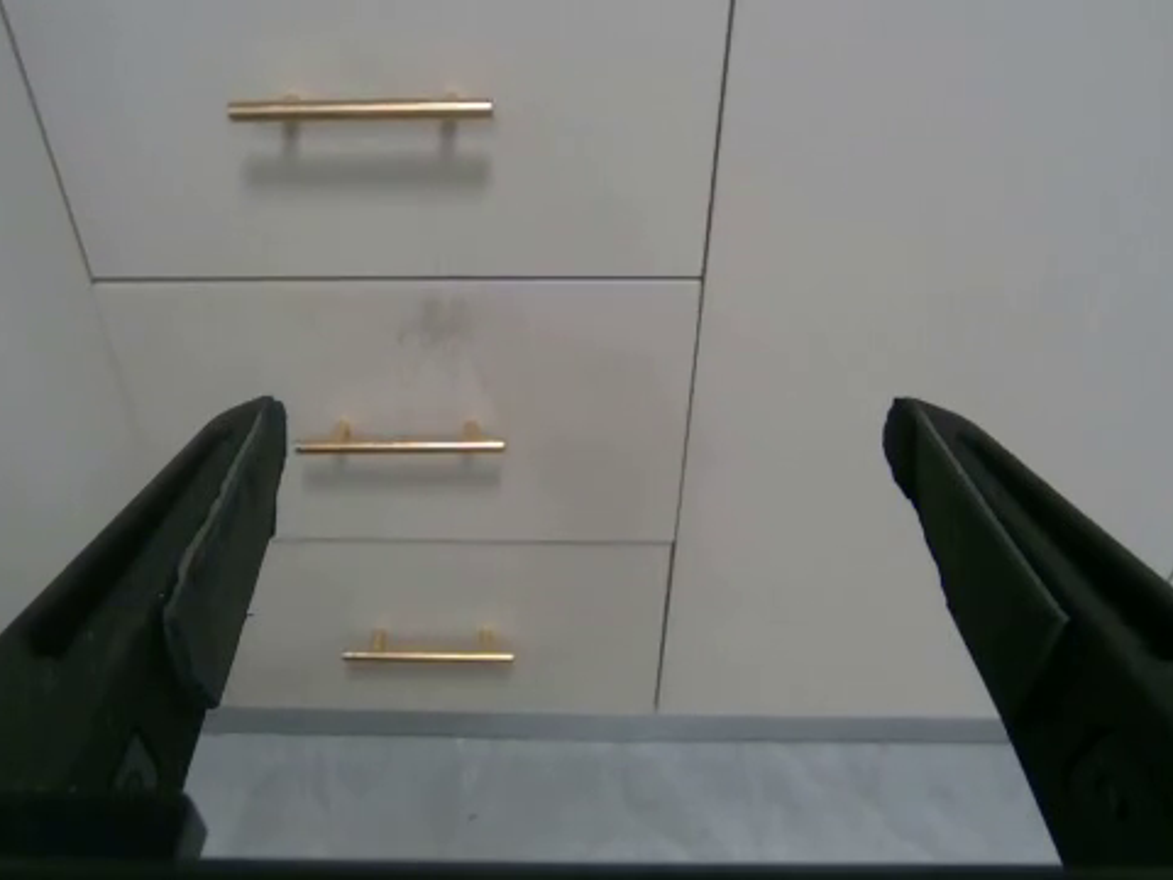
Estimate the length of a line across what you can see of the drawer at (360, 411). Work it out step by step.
Actual size ≈ 41.1 cm
Opposite edges: (135, 411), (685, 411)
Apparent size = 685 - 135 = 550 px
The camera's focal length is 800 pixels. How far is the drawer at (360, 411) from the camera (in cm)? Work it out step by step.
Depth = focal length * actual size / apparent size = 800 * 41.1 / 550 = 59.8 cm
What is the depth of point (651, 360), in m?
0.57
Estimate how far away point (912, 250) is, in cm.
52.6
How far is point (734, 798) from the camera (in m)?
0.79
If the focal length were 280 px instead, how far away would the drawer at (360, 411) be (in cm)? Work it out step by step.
Depth = focal length * actual size / apparent size = 280 * 41.1 / 550 = 20.9 cm
